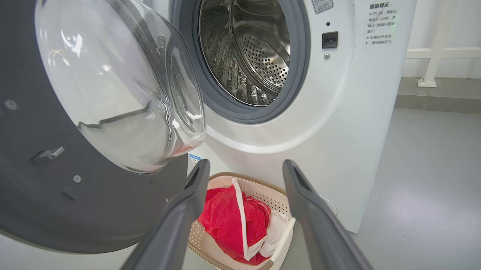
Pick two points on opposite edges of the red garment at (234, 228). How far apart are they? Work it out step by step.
Real span ≈ 14.4 cm
Endpoints: (221, 248), (254, 199)
Span in pixels = sqrt((254 - 221)^2 + (248 - 199)^2) = 59 px
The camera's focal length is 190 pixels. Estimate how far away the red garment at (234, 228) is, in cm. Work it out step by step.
Distance = focal length * real span / span in pixels = 190 * 14.4 / 59 = 46.4 cm
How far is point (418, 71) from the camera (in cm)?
88.6
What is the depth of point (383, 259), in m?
0.404
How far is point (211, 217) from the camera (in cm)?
46.6
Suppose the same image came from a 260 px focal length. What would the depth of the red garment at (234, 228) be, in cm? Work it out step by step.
Distance = focal length * real span / span in pixels = 260 * 14.4 / 59 = 63.5 cm
